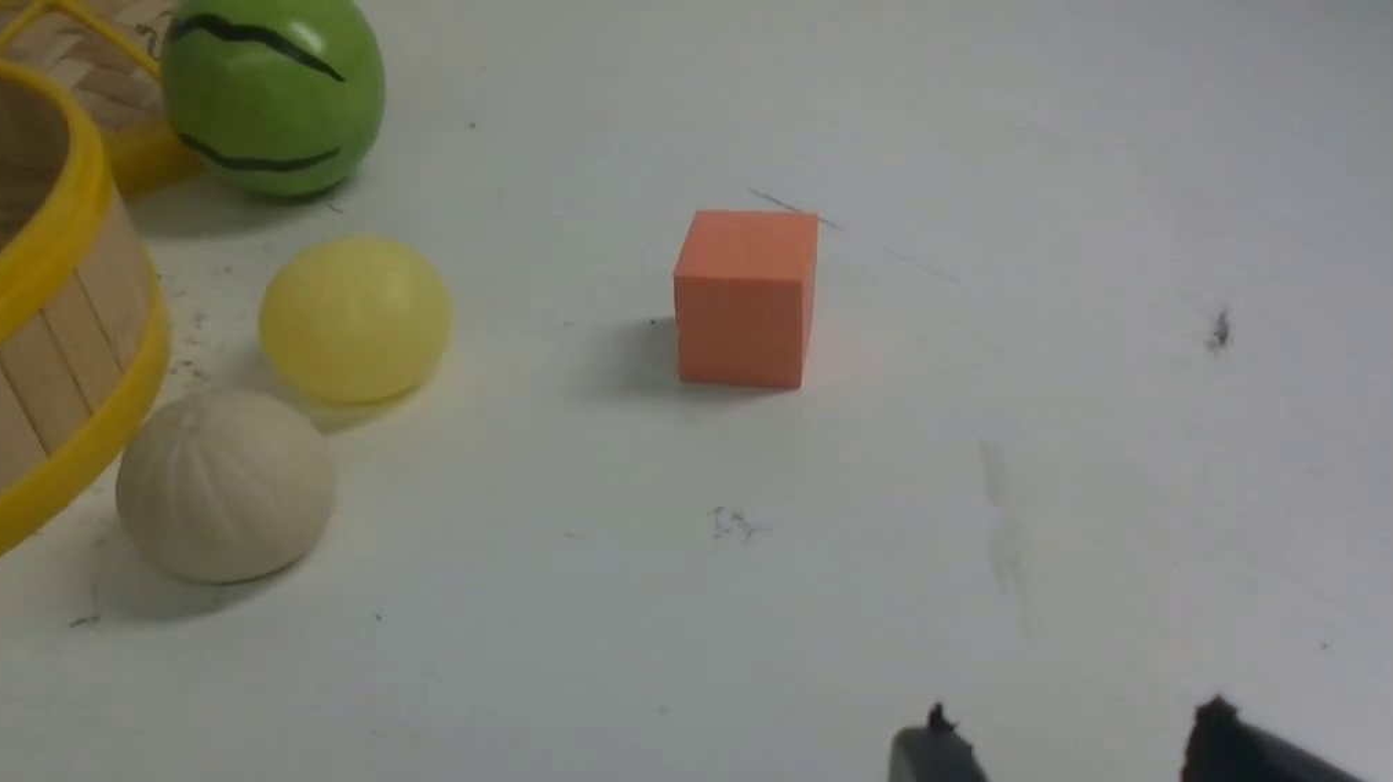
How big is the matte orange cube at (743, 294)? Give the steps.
True size ≈ 4.8 cm
Endpoints: (736, 385), (750, 211)
Apparent size = √((750 − 736)² + (385 − 211)²) = 175 px
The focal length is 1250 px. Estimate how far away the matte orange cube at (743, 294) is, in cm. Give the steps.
Depth = focal length × true size / apparent size = 1250 × 4.8 / 175 = 34.3 cm
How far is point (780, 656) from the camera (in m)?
0.281
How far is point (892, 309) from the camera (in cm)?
36.9
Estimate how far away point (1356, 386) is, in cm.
32.6
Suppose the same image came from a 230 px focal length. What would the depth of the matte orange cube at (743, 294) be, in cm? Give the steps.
Depth = focal length × true size / apparent size = 230 × 4.8 / 175 = 6.3 cm
